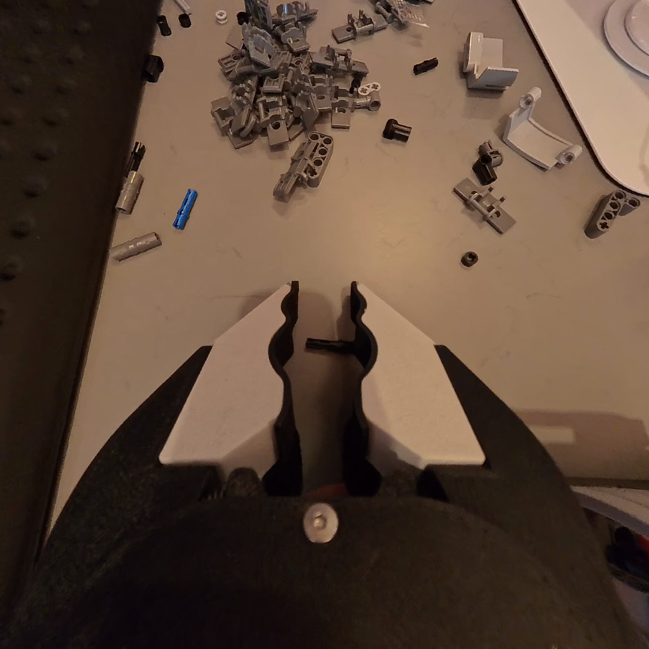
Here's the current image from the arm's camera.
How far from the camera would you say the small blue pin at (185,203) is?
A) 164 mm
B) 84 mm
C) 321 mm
A

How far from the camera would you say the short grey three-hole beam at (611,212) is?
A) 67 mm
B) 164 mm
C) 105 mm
B

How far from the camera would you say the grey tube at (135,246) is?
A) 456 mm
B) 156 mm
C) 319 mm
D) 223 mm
B

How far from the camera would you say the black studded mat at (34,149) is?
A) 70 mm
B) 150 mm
B

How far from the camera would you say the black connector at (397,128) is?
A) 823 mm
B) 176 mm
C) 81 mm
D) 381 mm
B

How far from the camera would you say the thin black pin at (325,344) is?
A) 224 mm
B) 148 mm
B

